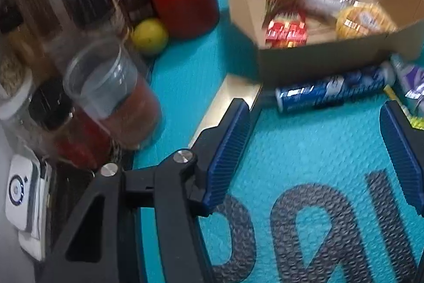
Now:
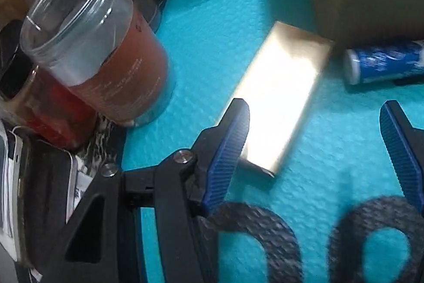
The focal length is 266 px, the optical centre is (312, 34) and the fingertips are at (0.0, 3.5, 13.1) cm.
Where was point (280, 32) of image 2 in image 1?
[229, 81]
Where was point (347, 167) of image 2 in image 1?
[280, 165]
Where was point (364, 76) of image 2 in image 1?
[286, 106]
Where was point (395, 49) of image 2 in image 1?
[308, 85]
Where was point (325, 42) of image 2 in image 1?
[258, 85]
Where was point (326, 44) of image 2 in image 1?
[259, 87]
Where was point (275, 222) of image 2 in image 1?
[234, 202]
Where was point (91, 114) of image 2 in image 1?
[108, 143]
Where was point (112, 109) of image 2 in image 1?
[125, 136]
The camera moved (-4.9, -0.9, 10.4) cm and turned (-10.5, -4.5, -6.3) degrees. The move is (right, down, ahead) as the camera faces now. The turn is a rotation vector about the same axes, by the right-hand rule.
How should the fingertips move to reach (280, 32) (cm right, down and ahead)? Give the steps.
Same point in image 1: (229, 81)
Lens distortion: too large to triangulate
Estimated depth: about 18.6 cm
Right of the camera = (x - centre x) * depth / focal length = (280 - 312) * 18.6 / 266 = -2.2 cm
Down from the camera = (y - centre y) * depth / focal length = (32 - 34) * 18.6 / 266 = -0.1 cm
From the fingertips = (right, down, depth) - fingertips = (-2.2, -0.1, 18.6) - (0.0, 3.5, 13.1) = (-2.2, -3.6, 5.5) cm
Between the fingers? no
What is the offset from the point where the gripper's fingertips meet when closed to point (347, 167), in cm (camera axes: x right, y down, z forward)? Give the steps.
Same point in image 1: (280, 165)
Lens distortion: large, but it mostly cancels out here
With the camera's turn undone = (280, 165) rotated by (10.5, 4.5, 6.3) degrees = (292, 105)
Parallax in y = 105 - 167 = -62 px
Pixels from centre = 105 - 34 = 71 px
Depth = (focal length * move down - pixels from centre * move ahead) / parallax = (266 * (-0.9) - 71 * 10.4) / (-62) = (-239.4 - 738.4) / (-62) = -977.8 / (-62) = 15.8 cm
Right of the camera: about 2.3 cm
Down from the camera: about 8.7 cm
From the fingertips = (right, down, depth) - fingertips = (2.3, 8.7, 15.8) - (0.0, 3.5, 13.1) = (2.3, 5.2, 2.7) cm
Between the fingers? no
